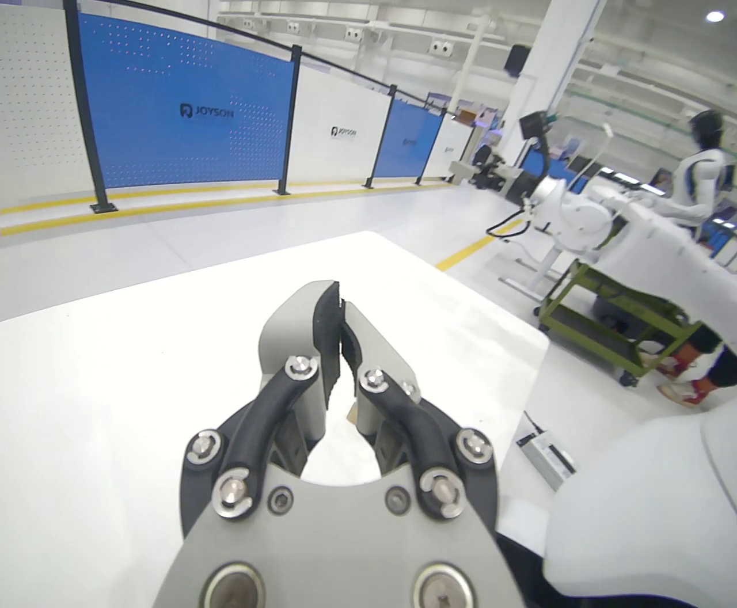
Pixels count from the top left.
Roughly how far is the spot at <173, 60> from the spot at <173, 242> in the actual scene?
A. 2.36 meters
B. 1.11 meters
B. 1.11 meters

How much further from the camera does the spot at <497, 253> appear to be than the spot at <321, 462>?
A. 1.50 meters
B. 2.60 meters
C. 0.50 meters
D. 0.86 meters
B. 2.60 meters

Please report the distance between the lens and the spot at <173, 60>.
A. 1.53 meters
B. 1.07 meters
A. 1.53 meters

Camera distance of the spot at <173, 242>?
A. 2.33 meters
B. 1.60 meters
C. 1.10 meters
B. 1.60 meters

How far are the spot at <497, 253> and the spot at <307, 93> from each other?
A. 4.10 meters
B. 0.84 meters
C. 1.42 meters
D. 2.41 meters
D. 2.41 meters

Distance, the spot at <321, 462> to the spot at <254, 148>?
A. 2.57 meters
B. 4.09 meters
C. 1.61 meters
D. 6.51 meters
A. 2.57 meters

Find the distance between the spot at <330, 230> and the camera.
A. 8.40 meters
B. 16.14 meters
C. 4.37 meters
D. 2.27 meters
D. 2.27 meters

